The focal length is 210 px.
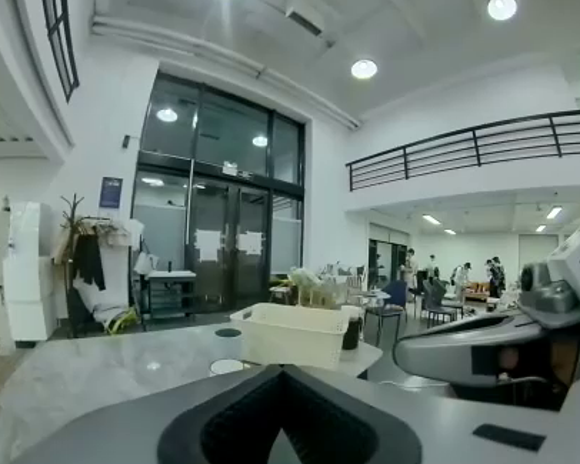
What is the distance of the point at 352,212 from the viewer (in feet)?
18.34

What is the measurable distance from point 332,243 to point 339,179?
1672mm

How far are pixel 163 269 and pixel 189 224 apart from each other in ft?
2.83

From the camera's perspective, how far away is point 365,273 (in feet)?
16.85

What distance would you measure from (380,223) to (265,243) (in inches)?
141.64

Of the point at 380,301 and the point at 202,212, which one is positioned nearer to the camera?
the point at 380,301

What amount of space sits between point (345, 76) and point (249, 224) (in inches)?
151.27

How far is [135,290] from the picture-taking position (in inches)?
110.44

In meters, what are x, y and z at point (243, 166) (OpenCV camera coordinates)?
(-0.929, -1.352, 4.318)

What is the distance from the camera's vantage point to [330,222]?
16.775ft

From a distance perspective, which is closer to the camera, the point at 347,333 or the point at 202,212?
the point at 347,333

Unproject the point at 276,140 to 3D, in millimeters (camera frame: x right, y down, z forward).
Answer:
(-296, -2117, 4880)

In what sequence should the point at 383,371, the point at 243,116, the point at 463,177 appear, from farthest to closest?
the point at 243,116, the point at 463,177, the point at 383,371

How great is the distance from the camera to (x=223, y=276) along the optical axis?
149.79 inches

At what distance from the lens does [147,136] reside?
3200 millimetres

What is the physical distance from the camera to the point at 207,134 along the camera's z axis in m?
3.91

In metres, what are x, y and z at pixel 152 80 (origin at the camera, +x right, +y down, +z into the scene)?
(-2.316, -2.719, 3.032)

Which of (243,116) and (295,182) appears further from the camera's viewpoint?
(295,182)

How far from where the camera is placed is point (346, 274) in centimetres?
453.2

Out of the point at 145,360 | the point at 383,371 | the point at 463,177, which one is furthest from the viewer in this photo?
the point at 463,177

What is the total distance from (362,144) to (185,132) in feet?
13.87

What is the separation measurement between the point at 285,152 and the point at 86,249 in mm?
4311

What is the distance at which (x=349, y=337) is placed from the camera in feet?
2.41
